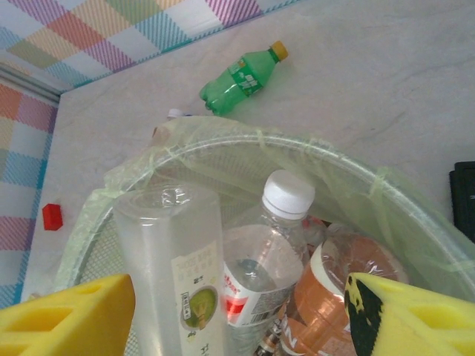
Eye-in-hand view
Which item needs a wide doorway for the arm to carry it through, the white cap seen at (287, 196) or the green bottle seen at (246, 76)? The green bottle
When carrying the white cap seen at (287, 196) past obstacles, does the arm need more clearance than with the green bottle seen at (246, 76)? No
